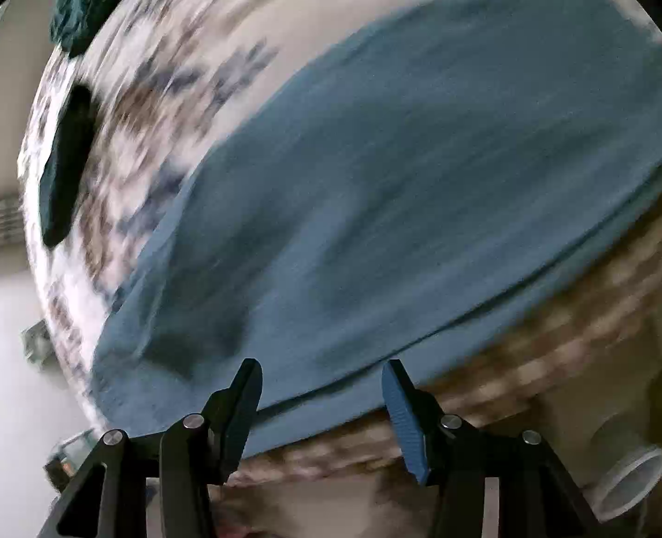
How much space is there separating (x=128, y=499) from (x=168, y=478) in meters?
0.02

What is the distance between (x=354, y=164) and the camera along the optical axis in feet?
0.36

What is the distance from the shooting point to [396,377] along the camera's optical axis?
0.314 feet

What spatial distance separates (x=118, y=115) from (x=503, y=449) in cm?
30.5

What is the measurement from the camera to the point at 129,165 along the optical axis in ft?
0.53

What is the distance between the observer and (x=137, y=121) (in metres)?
0.15

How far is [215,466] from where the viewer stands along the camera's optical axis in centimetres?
5.7

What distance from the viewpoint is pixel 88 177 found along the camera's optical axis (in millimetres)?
178

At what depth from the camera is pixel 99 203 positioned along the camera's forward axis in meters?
0.18

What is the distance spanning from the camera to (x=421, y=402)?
0.264 ft

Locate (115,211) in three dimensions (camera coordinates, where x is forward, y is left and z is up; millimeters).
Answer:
(172, 167, 49)

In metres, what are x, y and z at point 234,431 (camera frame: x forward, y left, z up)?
(0.073, 0.030, -0.050)

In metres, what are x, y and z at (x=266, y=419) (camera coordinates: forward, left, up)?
(0.142, 0.037, -0.085)

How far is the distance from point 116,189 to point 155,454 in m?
0.20

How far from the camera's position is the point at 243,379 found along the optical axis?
0.09 meters

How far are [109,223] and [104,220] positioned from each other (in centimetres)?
1.1
